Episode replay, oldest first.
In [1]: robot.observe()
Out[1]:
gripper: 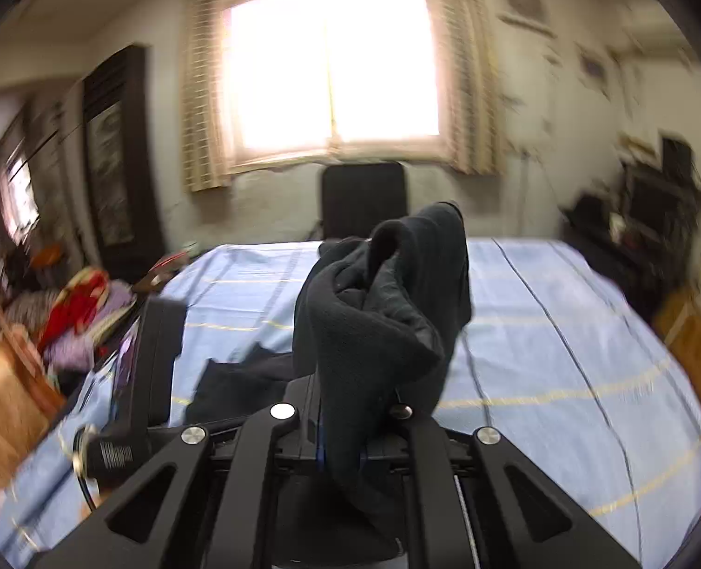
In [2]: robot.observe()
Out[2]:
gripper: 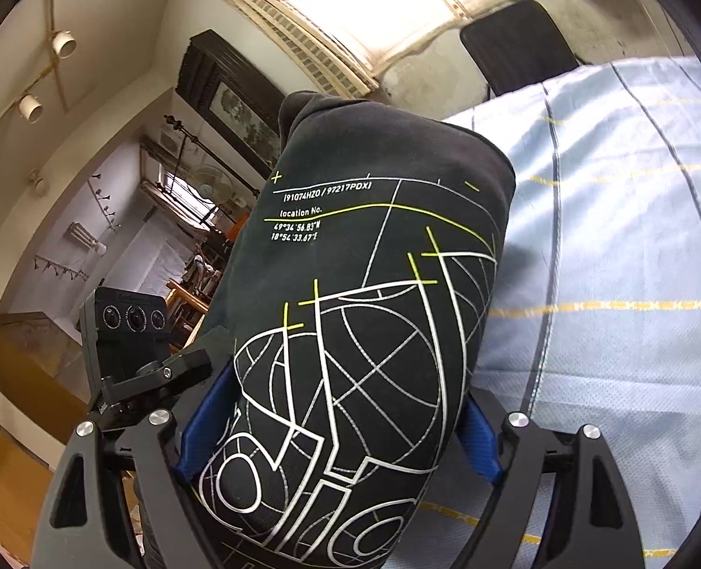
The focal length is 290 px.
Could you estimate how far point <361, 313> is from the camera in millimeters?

86 mm.

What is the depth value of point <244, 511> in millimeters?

67 mm.

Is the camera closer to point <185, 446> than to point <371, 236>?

Yes.

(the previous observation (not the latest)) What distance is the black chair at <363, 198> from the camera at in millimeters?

1353 mm.

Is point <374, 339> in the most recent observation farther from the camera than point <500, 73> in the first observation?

No.

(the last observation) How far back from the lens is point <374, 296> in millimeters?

87 mm.

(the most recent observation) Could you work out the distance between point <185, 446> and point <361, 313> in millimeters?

69 mm.

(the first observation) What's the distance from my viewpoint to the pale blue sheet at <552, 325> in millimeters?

380 mm.

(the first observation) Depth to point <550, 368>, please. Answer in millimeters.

304 mm.

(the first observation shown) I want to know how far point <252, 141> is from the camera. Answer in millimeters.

1364 mm.

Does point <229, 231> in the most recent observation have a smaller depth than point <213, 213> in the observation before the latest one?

No.

